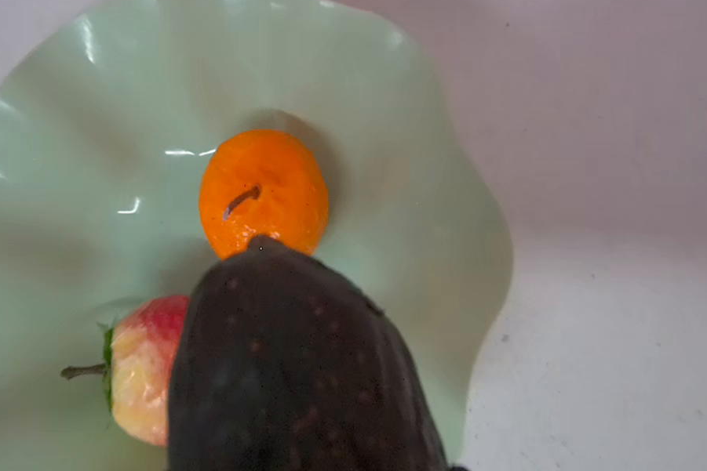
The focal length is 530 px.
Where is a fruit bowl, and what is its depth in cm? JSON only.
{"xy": [216, 52], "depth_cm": 23.8}
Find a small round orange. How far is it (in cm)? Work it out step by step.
Pixel: (264, 193)
Endpoints: (199, 195), (327, 189)
Span in the image = sqrt((327 - 199)^2 + (195 - 189)^2) = 128 px
Actual span ≈ 5.4 cm
Depth = focal length * actual span / span in the image = 530 * 5.4 / 128 = 22.4 cm
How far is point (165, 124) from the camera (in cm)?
26.0
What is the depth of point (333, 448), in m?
0.071
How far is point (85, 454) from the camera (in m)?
0.221
